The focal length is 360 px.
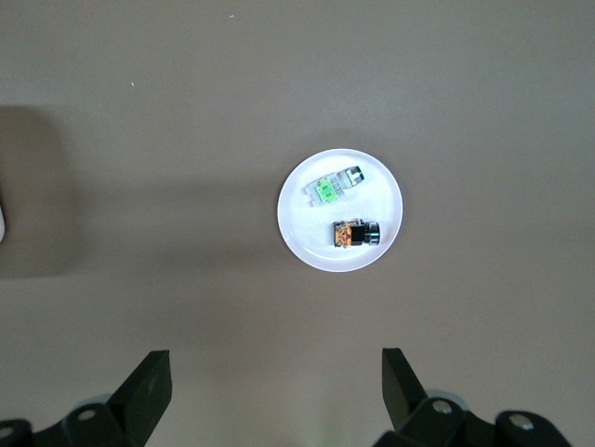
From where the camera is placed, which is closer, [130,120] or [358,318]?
[130,120]

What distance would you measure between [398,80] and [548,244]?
349mm

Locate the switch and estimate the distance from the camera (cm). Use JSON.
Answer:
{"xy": [353, 233], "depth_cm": 52.4}

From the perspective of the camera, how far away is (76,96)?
1.653 ft

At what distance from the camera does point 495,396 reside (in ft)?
2.047

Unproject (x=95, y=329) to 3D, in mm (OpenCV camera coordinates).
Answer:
(-335, 171, 585)

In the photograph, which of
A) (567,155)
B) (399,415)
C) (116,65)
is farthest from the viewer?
(567,155)

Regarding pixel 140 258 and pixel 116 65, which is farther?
pixel 140 258

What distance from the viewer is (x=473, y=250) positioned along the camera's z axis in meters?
0.563

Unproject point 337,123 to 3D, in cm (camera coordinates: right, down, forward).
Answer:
(5.4, -14.6, 51.7)

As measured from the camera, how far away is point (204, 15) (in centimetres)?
48.3

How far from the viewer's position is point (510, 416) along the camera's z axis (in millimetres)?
98

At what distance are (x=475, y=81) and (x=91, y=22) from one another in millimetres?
537

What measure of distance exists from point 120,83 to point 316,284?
1.347 feet

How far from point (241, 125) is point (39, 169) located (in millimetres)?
307

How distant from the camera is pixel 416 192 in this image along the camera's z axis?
0.541 metres

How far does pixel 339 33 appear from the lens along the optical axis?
0.490 m

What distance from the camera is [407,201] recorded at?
54.4 centimetres
